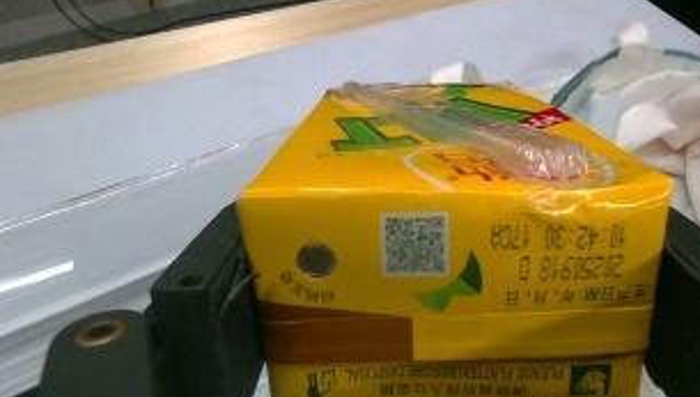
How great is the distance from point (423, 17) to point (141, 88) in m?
0.274

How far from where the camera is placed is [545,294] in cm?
7.2

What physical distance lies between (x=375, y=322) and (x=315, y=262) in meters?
0.013

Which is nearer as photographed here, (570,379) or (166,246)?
(570,379)

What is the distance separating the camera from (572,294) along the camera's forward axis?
0.235 feet

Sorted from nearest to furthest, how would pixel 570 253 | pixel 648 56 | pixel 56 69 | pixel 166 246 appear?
pixel 570 253
pixel 166 246
pixel 648 56
pixel 56 69

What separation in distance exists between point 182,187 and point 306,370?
0.279 metres

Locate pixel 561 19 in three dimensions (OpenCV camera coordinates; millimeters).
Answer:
(235, -199, 530)

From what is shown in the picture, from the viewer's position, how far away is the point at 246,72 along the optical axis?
41.6 centimetres

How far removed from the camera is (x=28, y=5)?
131.8 cm

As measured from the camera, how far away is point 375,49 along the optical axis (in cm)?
45.6

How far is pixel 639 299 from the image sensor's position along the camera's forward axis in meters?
0.072

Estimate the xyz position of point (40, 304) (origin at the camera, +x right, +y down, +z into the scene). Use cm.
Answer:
(-16.6, 5.7, 28.1)

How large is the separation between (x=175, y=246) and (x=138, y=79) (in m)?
0.182

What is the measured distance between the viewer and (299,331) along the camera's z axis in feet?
0.259

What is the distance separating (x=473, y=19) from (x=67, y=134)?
15.07 inches

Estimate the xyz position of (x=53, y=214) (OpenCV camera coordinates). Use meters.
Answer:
(-0.178, 0.010, 0.315)

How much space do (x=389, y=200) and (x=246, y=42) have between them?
43.2 cm

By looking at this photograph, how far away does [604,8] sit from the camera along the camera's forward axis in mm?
559

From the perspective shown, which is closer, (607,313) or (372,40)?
(607,313)

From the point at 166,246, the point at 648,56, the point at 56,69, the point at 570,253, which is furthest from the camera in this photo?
the point at 56,69

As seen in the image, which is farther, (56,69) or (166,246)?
(56,69)

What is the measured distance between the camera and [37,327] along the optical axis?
27.4 centimetres
